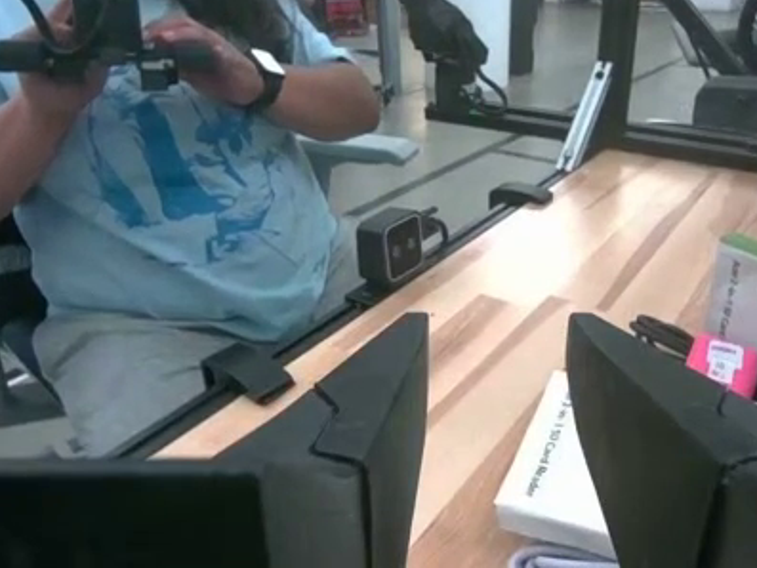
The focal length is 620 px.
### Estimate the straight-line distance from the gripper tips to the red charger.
25.0 cm.

